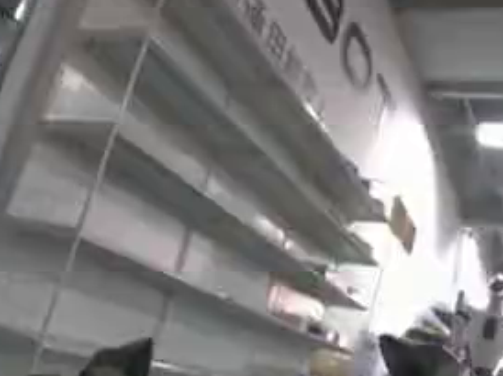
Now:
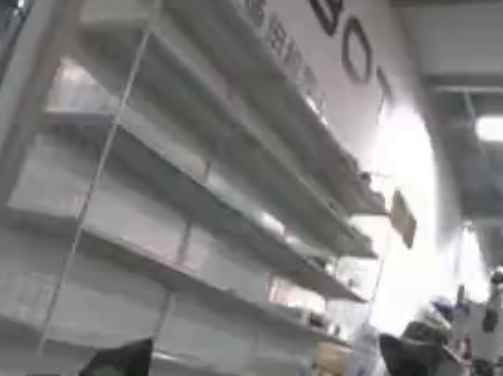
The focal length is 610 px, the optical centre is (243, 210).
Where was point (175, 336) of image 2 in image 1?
[173, 343]
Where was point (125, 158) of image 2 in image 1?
[125, 166]
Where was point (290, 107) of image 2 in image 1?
[290, 113]
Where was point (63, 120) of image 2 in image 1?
[61, 127]
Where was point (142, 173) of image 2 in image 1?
[141, 180]
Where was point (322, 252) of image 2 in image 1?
[321, 259]
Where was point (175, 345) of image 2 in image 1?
[173, 353]
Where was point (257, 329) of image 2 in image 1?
[256, 336]
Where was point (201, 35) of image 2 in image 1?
[201, 42]
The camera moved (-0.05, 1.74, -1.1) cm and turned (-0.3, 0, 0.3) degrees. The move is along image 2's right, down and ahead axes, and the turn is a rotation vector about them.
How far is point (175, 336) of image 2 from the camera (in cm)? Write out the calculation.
In image 1: (173, 343)
Lens distortion: small
With the camera's turn undone = (173, 343) rotated by (0.3, 0, -0.3) degrees = (174, 340)
Disparity in y = 340 − 336 = 4 px, too small to triangulate
Depth by eye ≈ 271.1 cm
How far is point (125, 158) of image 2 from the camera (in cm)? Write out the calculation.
In image 1: (125, 166)
Lens distortion: small
With the camera's turn undone = (125, 166) rotated by (0.3, 0, -0.3) degrees = (125, 163)
Disparity in y = 163 − 158 = 5 px, too small to triangulate
Depth by eye ≈ 210.9 cm
